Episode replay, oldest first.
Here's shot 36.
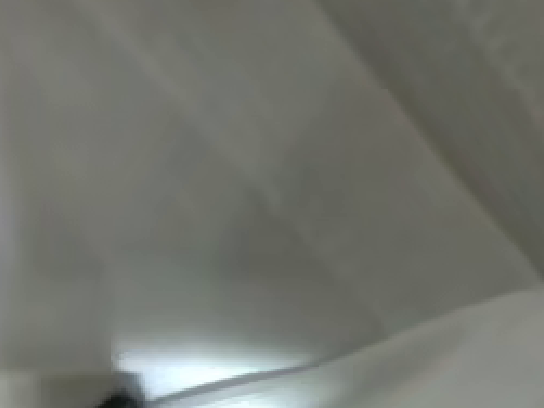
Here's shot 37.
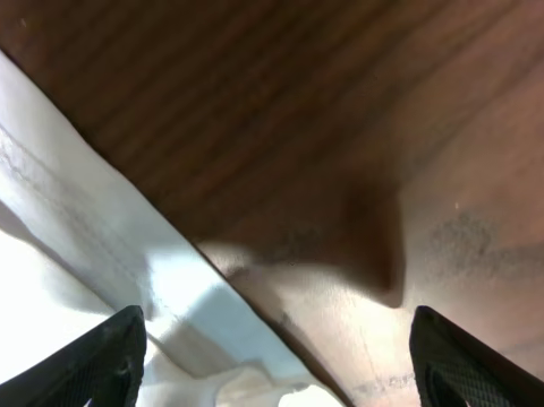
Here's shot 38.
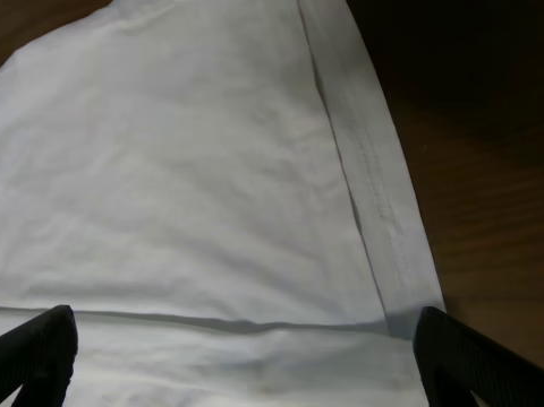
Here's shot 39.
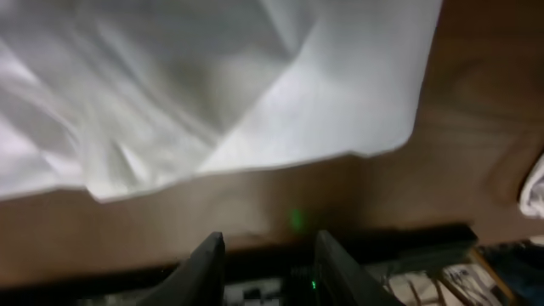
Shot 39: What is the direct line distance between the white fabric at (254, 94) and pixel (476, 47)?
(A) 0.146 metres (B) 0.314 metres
(A)
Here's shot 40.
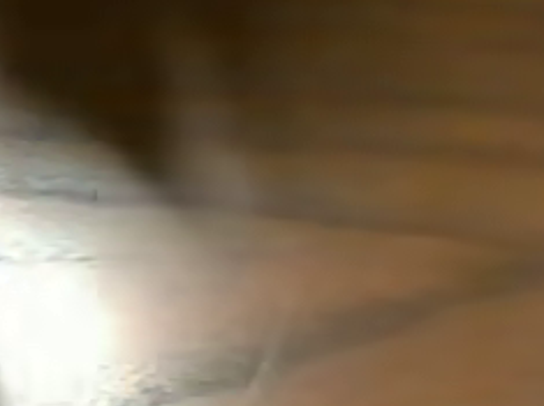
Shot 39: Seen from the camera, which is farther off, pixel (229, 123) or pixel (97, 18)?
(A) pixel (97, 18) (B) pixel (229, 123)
(B)
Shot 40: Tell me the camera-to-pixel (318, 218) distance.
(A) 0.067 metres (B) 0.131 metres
(B)
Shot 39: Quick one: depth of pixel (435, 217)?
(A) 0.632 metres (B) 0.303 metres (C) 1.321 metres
(B)
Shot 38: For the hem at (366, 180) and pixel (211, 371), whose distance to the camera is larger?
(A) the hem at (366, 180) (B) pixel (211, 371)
(B)
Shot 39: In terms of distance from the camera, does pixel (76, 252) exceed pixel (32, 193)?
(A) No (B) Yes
(B)
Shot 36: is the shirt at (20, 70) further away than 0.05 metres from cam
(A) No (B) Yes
(B)
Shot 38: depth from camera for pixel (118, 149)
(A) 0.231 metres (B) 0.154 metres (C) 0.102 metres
(A)
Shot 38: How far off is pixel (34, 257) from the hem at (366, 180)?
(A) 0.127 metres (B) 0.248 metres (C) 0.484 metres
(B)
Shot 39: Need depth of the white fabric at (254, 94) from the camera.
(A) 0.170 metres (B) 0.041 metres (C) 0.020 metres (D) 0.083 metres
(A)
